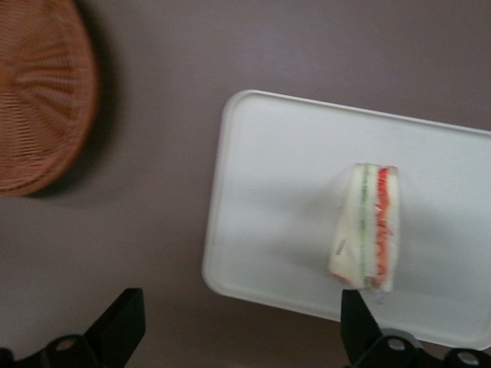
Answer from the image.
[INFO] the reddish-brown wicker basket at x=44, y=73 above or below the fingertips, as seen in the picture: above
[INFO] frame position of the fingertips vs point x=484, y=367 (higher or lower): higher
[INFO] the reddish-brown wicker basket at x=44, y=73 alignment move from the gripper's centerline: 0.265 m left and 0.147 m up
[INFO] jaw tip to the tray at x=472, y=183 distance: 0.327 m
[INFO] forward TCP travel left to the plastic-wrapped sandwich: 0.187 m
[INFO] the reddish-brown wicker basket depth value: 0.412 m
